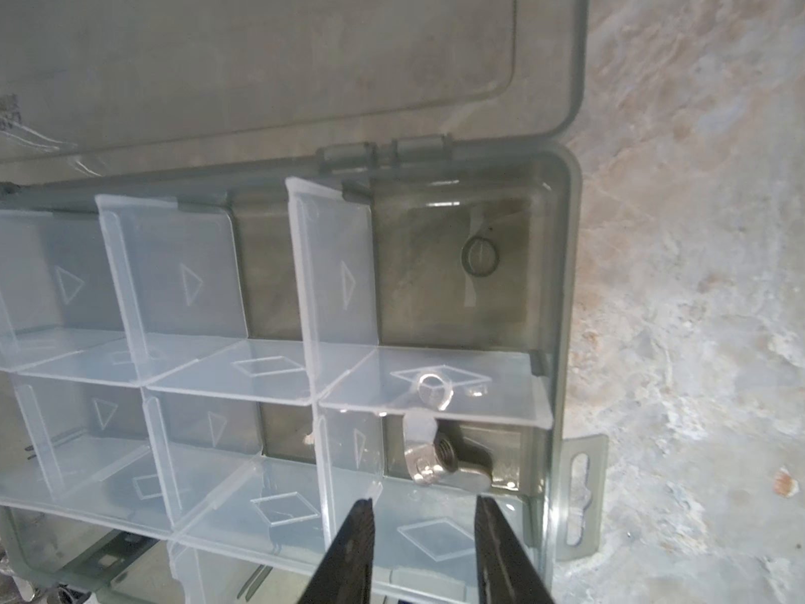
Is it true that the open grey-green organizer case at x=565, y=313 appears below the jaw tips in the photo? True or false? false
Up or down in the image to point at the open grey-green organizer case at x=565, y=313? up
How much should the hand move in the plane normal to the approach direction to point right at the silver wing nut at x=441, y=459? right 0.009 m, down 0.027 m
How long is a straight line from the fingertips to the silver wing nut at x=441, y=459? 0.054 m
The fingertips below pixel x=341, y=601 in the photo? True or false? false
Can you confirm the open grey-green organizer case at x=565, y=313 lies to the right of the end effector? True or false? true
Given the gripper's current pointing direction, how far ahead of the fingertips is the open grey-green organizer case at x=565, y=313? 0.024 m
